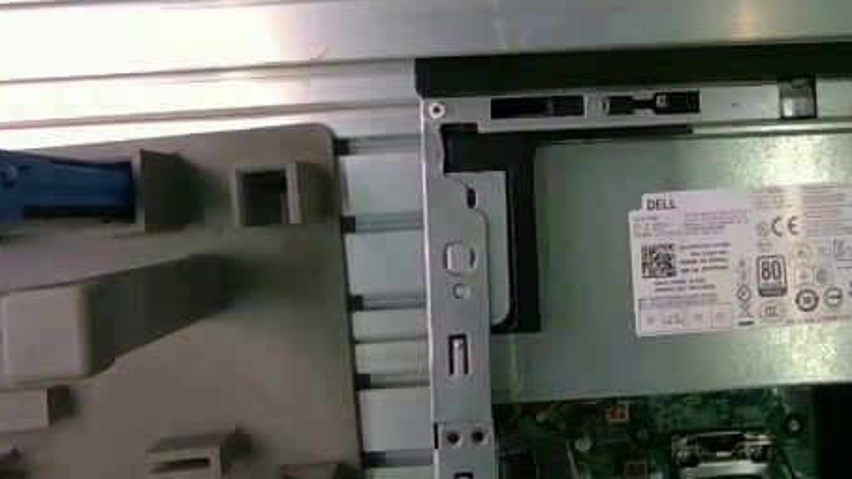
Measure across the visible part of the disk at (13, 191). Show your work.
Actual size ≈ 2.4 cm
Edges: (13, 151), (13, 222)
Size in the image = 222 - 151 = 71 px
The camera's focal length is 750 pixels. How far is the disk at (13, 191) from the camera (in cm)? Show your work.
Distance = focal length · actual size / size in the image = 750 · 2.4 / 71 = 25.4 cm
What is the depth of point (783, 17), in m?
0.386
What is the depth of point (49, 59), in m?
0.376
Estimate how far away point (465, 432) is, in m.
0.204
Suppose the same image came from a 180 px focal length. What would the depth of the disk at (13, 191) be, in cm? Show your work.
Distance = focal length · actual size / size in the image = 180 · 2.4 / 71 = 6.1 cm
